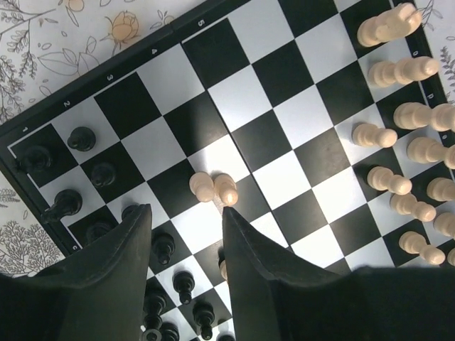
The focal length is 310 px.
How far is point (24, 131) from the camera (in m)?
0.19
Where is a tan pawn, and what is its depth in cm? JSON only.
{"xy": [411, 241], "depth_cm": 22.2}
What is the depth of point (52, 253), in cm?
22.9
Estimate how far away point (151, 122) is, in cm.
19.7
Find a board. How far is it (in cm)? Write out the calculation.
Position in the image: (236, 96)
Edge pixels: (45, 228), (441, 88)
Size in pixels = sqrt((441 - 45)^2 + (228 - 88)^2) = 420 px
Physical size: about 28.5 cm
Depth = focal length * physical size / size in pixels = 310 * 28.5 / 420 = 21.0 cm
